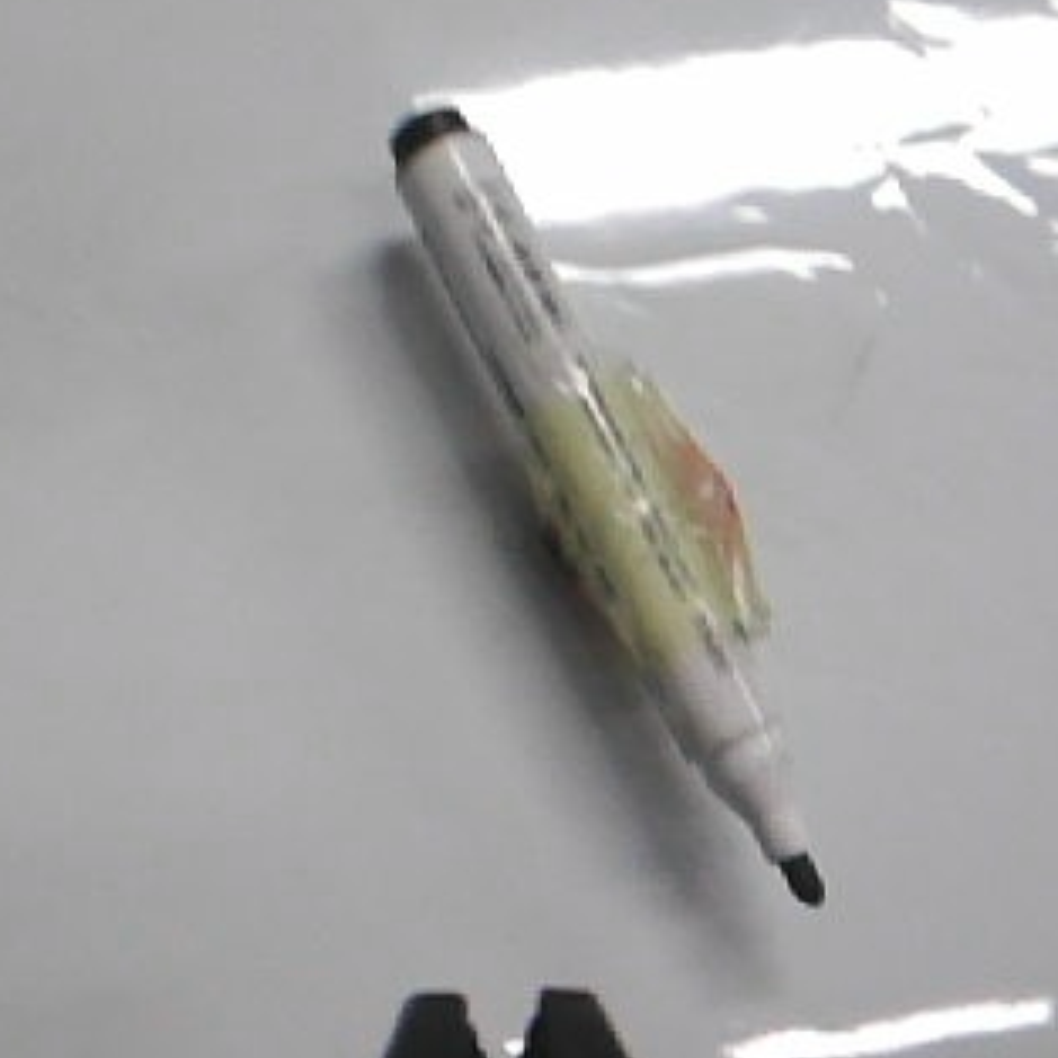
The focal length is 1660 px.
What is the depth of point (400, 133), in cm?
25.7
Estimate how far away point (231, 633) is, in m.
0.261
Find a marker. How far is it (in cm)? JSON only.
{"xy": [637, 501], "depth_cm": 24.4}
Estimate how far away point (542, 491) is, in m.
0.251
